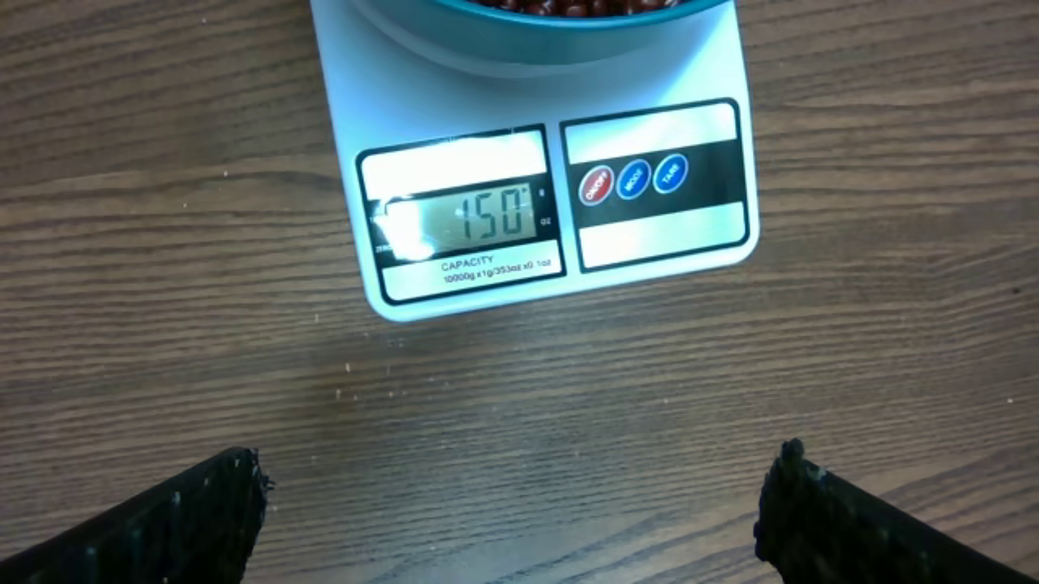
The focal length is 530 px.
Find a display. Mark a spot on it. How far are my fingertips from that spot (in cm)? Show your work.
Where the fingertips would meet: pixel (516, 479), depth ≈ 9.5 cm
Display: pixel (481, 218), depth ≈ 19.1 cm
Ahead = object depth - fingertip depth = 19.1 - 9.5 = 9.6 cm
Right of the fingertips ≈ -1.4 cm
Down from the fingertips ≈ -6.1 cm
Straight-line distance = √(ahead² + right² + down²) = √(9.6² + (-1.4)² + (-6.1)²) = 11.5 cm
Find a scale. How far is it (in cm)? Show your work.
Position in the image: (554, 180)
Edge pixels: (341, 163), (748, 101)
Size in pixels = √((748 - 341)² + (163 - 101)²) = 412 px
Real size ≈ 15.1 cm
Depth = focal length × real size / size in pixels = 530 × 15.1 / 412 = 19.4 cm
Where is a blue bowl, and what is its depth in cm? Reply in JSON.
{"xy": [492, 34], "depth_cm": 12.3}
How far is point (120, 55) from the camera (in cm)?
19.6
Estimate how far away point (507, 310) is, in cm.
21.1
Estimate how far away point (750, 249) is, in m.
0.205
